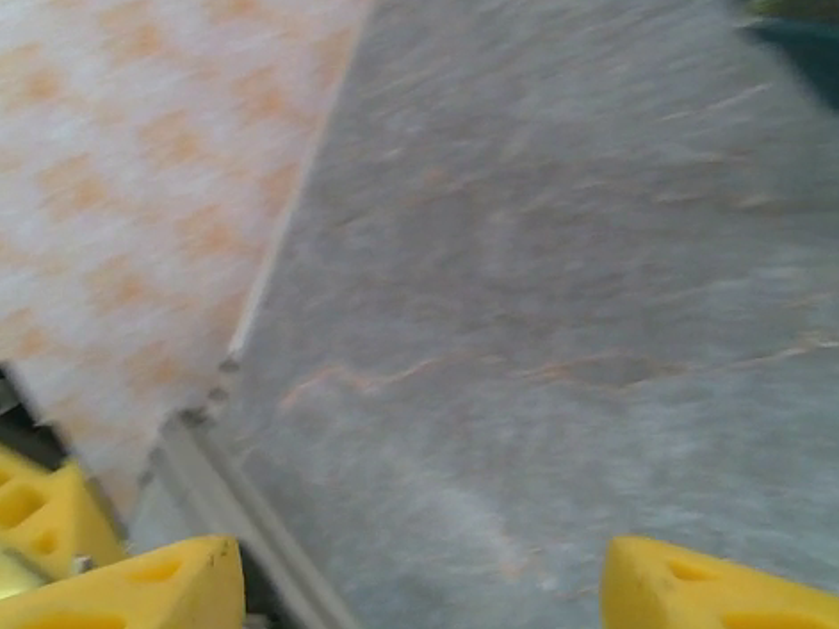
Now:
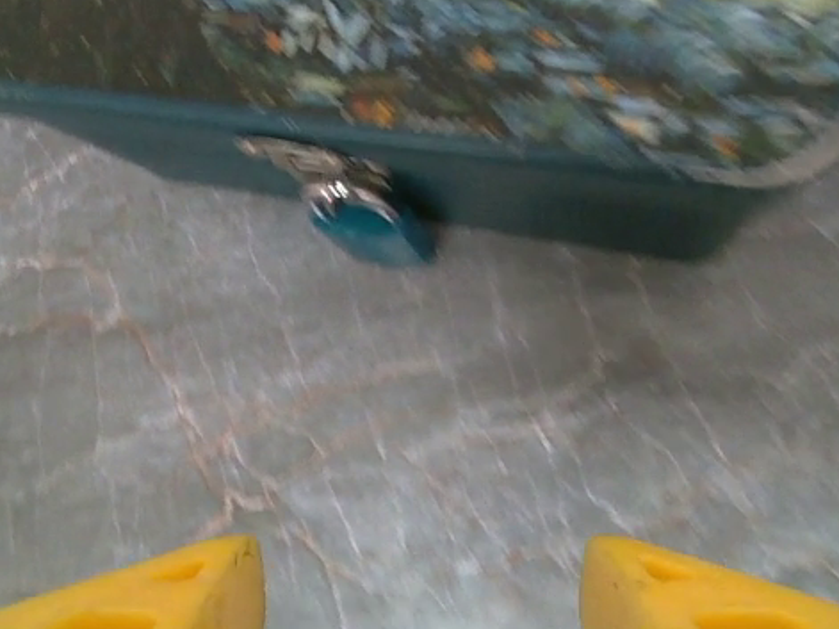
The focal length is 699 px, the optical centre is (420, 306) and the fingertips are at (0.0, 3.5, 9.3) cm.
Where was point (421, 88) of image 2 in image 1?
out of view
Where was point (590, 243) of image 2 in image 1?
out of view
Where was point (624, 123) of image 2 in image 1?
out of view
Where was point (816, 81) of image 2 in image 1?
out of view
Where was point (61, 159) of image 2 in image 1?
[746, 89]
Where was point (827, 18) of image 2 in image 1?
out of view
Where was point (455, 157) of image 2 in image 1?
out of view
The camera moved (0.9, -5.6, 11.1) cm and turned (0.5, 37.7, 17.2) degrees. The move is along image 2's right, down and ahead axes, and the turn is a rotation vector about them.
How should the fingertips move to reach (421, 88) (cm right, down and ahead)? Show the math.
Same point in image 1: out of view, so can't triangulate
Estimated depth ≈ 10.9 cm
Right of the camera = (x − centre x) × depth ÷ focal length = (421 − 420) × 10.9 ÷ 699 = 0.0 cm
Down from the camera = (y − centre y) × depth ÷ focal length = (88 − 306) × 10.9 ÷ 699 = -3.4 cm
Offset = (right, down, depth) − fingertips = (0.0, -3.4, 10.9) − (0.0, 3.5, 9.3) = (0.0, -6.9, 1.6) cm
Would closing now pinch that exact spot? no
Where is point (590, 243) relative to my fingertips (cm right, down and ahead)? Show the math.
Same point in image 1: out of view, so can't triangulate
Estimated depth ≈ 16.9 cm
Right of the camera = (x − centre x) × depth ÷ focal length = (590 − 420) × 16.9 ÷ 699 = 4.1 cm
Down from the camera = (y − centre y) × depth ÷ focal length = (243 − 306) × 16.9 ÷ 699 = -1.5 cm
Offset = (right, down, depth) − fingertips = (4.1, -1.5, 16.9) − (0.0, 3.5, 9.3) = (4.1, -5.0, 7.6) cm
Would closing now pinch that exact spot? no
